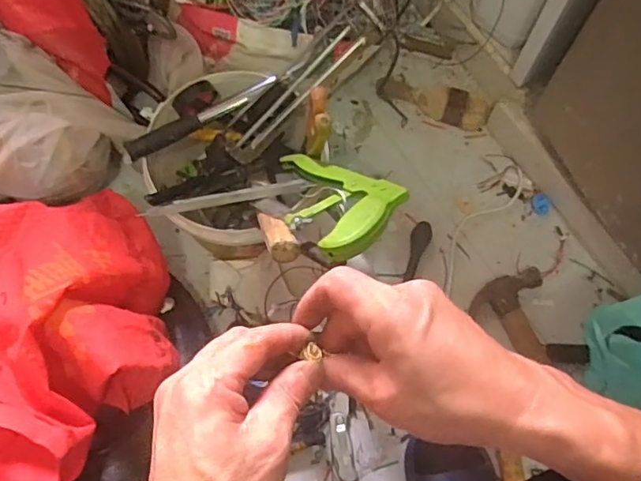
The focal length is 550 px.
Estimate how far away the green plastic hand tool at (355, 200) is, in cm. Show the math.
Edge pixels: (280, 161), (407, 200)
Physical size parallel to the image plane ≈ 14.7 cm
Size in pixels = sqrt((407 - 280)^2 + (200 - 161)^2) = 133 px
Distance = focal length * physical size / size in pixels = 550 * 14.7 / 133 = 60.8 cm
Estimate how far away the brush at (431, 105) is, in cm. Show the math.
Edge pixels: (377, 84), (488, 118)
Physical size parallel to the image plane ≈ 18.7 cm
Size in pixels = sqrt((488 - 377)^2 + (118 - 84)^2) = 116 px
Distance = focal length * physical size / size in pixels = 550 * 18.7 / 116 = 88.7 cm
